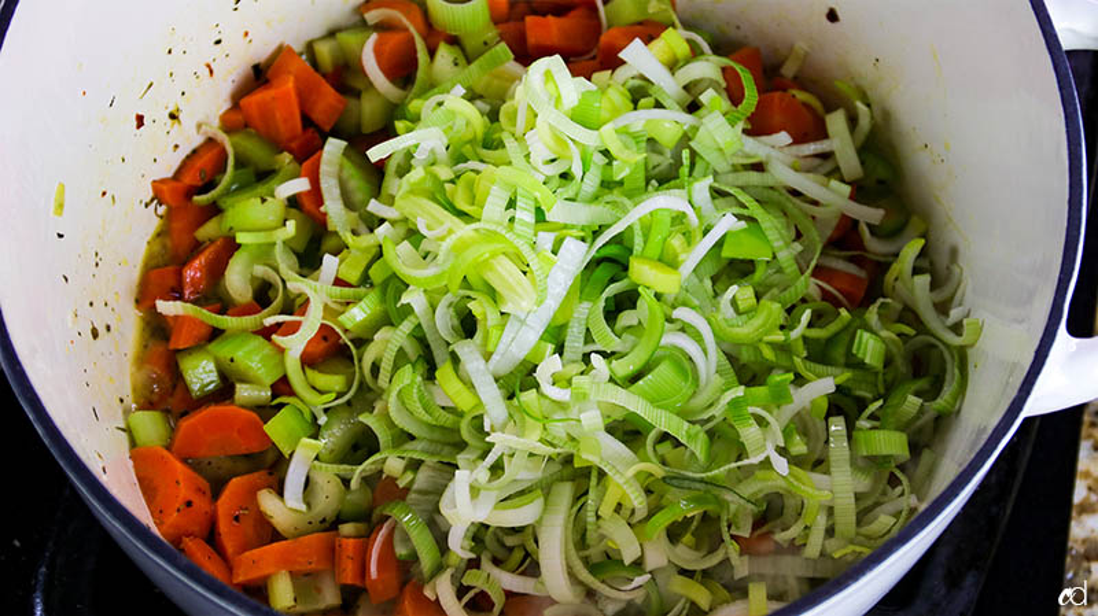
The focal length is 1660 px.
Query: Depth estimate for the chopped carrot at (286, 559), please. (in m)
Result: 0.407
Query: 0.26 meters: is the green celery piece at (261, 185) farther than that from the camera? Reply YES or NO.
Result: YES
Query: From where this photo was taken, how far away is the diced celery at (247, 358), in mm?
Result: 425
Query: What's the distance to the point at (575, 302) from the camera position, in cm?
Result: 41.5
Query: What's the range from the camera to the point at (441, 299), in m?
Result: 0.418
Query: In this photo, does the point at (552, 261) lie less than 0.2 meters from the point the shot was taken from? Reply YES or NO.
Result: NO
